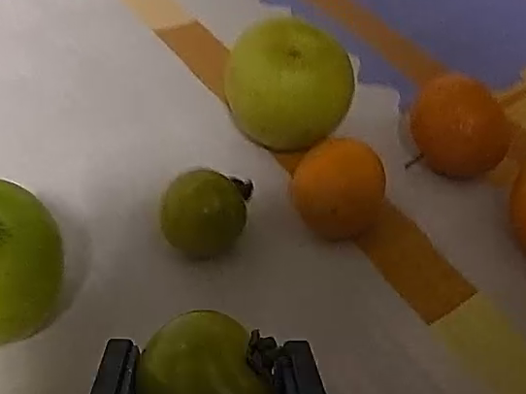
Input: In a NumPy image array indexed as img[row, col] with row 0 at the top, is the row index of the yellow-green apple smaller than that of the small green fruit near (202,211)?
Output: yes
Input: In pixel coordinates where y counts downward from the top row, which of the yellow-green apple or the small green fruit near (202,211) has the larger y value?
Output: the small green fruit
Input: If paper is unrolled rightward across the image from beyond both, which of the yellow-green apple or the small green fruit near (202,211) vanishes under it first?
Output: the small green fruit
Input: To decrease the gap between the yellow-green apple and the small green fruit near (202,211) by moving only the yellow-green apple, do I sweep it left or right in the image?
Output: left
